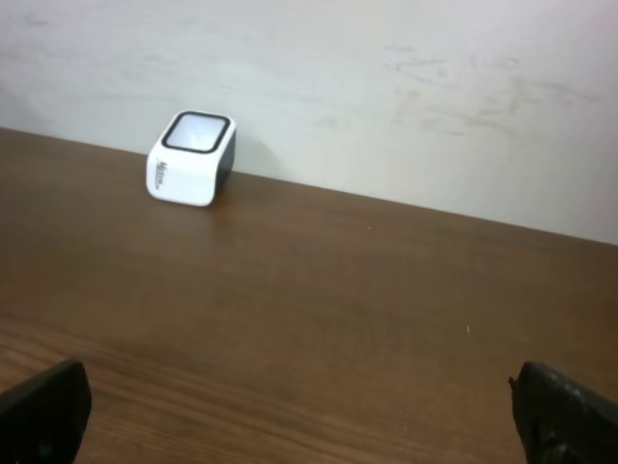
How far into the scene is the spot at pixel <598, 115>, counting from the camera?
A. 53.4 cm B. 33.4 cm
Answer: A.
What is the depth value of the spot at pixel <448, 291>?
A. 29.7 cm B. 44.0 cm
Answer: B.
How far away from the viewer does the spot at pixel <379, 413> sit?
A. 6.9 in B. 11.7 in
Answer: B.
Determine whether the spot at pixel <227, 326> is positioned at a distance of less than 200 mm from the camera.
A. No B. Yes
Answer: A.
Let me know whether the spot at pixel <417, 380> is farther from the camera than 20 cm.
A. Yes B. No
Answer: A.
